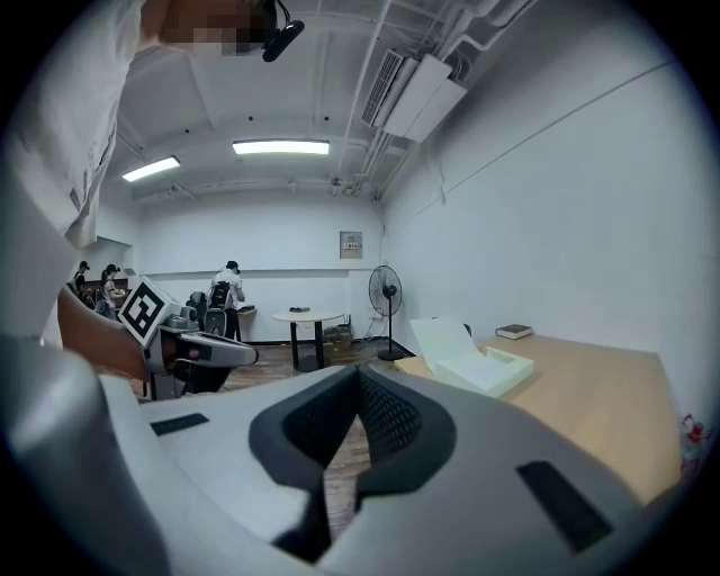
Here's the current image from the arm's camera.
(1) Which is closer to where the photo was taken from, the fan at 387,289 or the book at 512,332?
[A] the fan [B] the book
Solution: B
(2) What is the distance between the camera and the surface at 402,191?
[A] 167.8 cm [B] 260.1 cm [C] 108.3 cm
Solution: B
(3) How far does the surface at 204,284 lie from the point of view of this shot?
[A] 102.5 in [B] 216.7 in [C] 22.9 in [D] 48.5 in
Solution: A
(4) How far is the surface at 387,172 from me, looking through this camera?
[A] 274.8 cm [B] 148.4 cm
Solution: A
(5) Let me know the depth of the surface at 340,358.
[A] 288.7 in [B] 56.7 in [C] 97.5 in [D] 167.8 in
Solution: C
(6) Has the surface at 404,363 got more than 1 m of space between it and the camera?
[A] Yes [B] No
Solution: B
